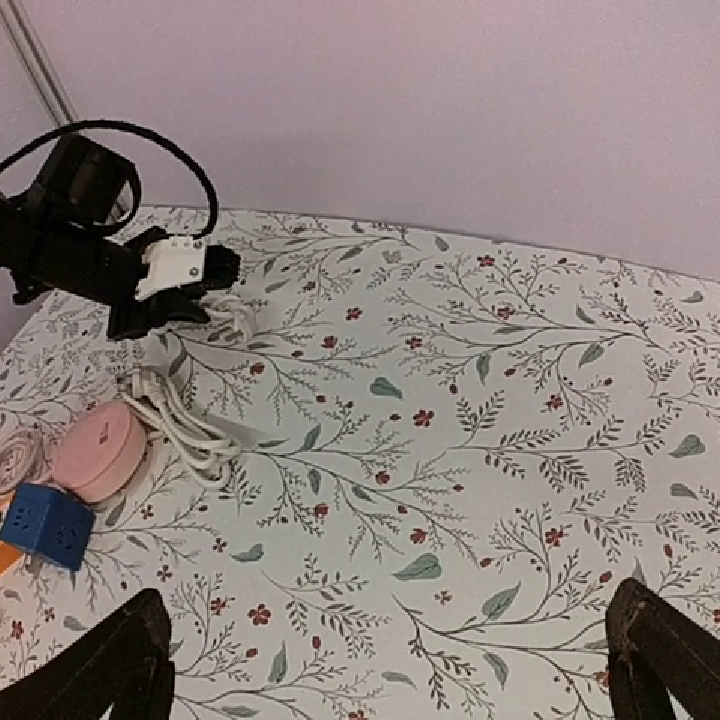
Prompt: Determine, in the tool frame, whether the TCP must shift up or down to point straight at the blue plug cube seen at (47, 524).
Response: Down

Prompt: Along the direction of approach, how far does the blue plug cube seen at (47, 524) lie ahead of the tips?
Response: 0.196 metres

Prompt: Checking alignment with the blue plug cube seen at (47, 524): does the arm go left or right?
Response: Left

